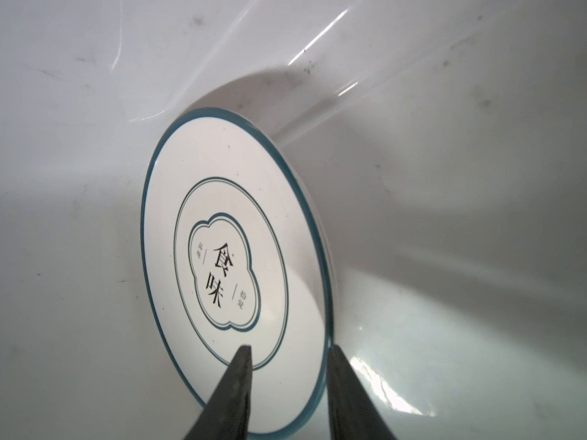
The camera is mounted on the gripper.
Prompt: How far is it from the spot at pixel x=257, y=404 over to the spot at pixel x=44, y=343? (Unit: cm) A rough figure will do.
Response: 16

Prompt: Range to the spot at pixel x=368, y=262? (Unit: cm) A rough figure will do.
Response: 12

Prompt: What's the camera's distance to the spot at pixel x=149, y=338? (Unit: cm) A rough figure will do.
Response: 22

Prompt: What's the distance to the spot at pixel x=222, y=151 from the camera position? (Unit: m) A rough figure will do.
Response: 0.13

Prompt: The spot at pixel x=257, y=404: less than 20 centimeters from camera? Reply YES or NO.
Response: YES

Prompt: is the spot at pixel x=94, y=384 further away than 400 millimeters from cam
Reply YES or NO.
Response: NO

